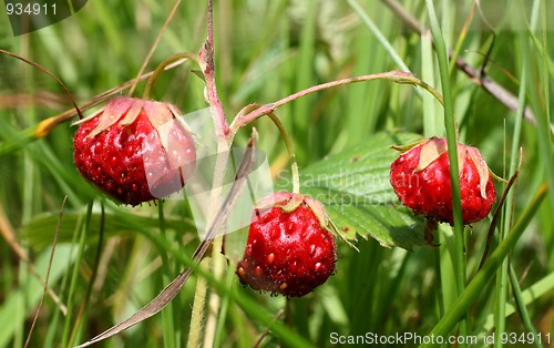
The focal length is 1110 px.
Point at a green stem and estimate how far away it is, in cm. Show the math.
Position in the image: (322, 87)
Endpoints: (234, 120), (424, 82)
Size in the image = sqrt((424 - 234)^2 + (120 - 82)^2) = 194 px
Actual size: about 2.0 cm
Distance = focal length * actual size / size in the image = 1110 * 2.0 / 194 = 11.4 cm
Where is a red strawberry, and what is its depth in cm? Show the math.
Position in the image: (134, 150)
Endpoints: (73, 140), (195, 159)
Size in the image = sqrt((195 - 73)^2 + (159 - 140)^2) = 123 px
Actual size: about 1.3 cm
Distance = focal length * actual size / size in the image = 1110 * 1.3 / 123 = 11.7 cm
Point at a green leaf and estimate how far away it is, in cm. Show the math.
Position in the image: (366, 193)
Endpoints: (335, 155), (412, 248)
Size in the image = sqrt((412 - 335)^2 + (248 - 155)^2) = 121 px
Actual size: about 1.6 cm
Distance = focal length * actual size / size in the image = 1110 * 1.6 / 121 = 14.7 cm
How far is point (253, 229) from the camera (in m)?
0.12
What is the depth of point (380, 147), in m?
0.15
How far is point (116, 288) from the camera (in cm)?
16.6
